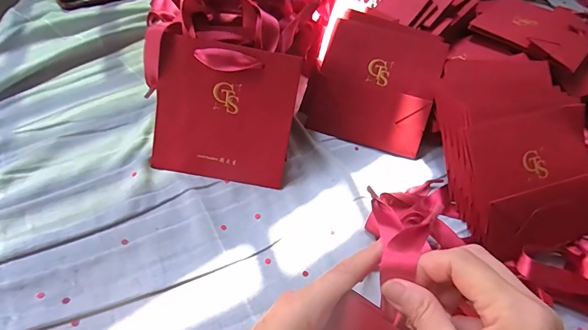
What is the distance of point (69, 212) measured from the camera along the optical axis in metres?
0.34

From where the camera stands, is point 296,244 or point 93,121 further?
point 93,121

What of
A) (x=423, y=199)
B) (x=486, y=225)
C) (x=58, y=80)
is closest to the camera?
(x=486, y=225)

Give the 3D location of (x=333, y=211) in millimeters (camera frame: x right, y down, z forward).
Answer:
(42, 49, 379)

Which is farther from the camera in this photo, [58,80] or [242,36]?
[58,80]

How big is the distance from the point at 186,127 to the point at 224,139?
1.65 inches

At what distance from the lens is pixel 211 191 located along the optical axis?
37.6 centimetres

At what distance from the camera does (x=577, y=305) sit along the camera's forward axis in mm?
345

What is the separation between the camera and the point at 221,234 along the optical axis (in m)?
0.35

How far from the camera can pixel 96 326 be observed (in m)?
0.28

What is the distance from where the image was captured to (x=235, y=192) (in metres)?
0.38

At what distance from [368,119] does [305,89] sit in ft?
0.29

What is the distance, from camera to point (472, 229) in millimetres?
375

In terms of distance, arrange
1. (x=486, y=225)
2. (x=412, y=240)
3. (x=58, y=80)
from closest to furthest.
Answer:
(x=412, y=240) → (x=486, y=225) → (x=58, y=80)

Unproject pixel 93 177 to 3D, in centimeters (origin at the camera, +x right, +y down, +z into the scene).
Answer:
(-20.7, 1.2, 36.9)

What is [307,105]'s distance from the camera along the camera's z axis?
0.46 metres

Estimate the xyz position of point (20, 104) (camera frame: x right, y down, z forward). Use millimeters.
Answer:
(-318, -71, 415)

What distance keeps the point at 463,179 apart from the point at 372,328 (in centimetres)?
22.8

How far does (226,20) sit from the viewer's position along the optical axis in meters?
0.39

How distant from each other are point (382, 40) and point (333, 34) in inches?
2.36

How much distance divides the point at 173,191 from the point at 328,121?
0.664ft

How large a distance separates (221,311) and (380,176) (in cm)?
22.7

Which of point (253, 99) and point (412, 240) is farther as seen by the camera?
point (253, 99)
